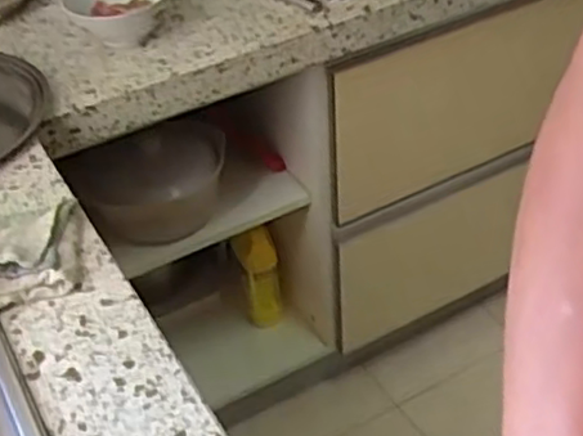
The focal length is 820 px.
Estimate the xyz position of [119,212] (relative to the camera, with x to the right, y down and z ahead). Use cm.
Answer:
(-23.6, -0.7, 112.6)

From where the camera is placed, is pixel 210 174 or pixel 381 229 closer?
pixel 210 174

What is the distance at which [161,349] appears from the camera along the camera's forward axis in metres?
0.626

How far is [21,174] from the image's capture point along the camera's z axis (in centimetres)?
80.9

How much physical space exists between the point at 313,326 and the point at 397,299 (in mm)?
158

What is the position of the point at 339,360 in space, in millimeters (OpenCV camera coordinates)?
(87, 262, 1495)

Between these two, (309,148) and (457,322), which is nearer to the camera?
(309,148)

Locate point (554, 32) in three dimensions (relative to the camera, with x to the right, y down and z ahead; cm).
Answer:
(40.7, -28.7, 128.2)

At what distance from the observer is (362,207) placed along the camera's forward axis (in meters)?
1.279

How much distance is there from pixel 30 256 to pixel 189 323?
0.795m

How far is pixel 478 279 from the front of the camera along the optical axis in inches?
61.78

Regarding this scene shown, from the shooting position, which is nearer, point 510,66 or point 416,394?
point 510,66

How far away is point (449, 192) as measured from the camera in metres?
1.374

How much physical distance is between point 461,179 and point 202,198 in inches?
17.92

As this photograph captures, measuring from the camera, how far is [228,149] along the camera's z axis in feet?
3.973

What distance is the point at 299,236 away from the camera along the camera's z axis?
140.0 cm

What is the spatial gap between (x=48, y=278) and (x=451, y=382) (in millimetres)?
1006

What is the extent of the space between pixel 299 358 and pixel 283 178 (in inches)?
14.28

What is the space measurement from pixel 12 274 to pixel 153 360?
0.500 feet

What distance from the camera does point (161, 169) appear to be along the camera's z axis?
1133 millimetres

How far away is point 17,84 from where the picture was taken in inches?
36.15

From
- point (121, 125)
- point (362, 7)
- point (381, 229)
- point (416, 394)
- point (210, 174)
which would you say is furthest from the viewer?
point (416, 394)

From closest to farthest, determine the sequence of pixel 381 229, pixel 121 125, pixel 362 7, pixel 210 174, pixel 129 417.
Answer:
1. pixel 129 417
2. pixel 121 125
3. pixel 362 7
4. pixel 210 174
5. pixel 381 229
